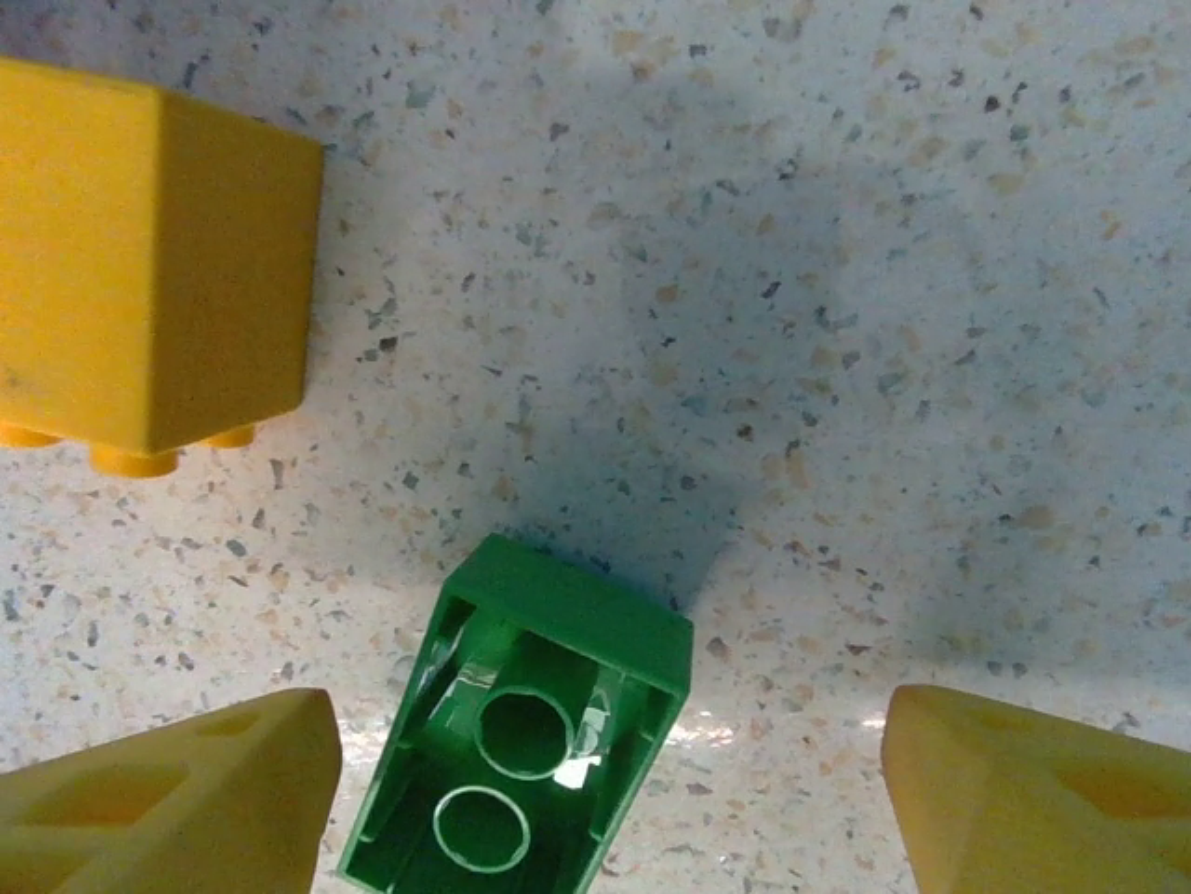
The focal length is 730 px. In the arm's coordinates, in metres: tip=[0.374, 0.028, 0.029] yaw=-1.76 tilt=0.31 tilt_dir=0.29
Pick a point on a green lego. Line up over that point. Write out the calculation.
Green lego: pixel (520, 745)
Going straight down, the gripper lands at: (609, 725)
Offset right in the picture ≈ -0.012 m
Offset up in the picture ≈ -0.003 m
Picture right, in the arm's axes = (cos(yaw), sin(yaw)) = (cos(-1.76), sin(-1.76)) = (-0.188, -0.982)
Picture up, in the arm's axes = (-sin(yaw), cos(yaw)) = (0.982, -0.188)
Move = offset right · picture right + offset up · picture up = -0.012 · (-0.188, -0.982) + (-0.003) · (0.982, -0.188) = (-0.001, 0.012) m
New position = tip + move = (0.374, 0.028) + (-0.001, 0.012) = (0.373, 0.040) m
Distance to move = √((-0.001)² + 0.012²) = 0.012 m
Lined up already (within 0.02 m)? 0.012 < 0.02, so yes
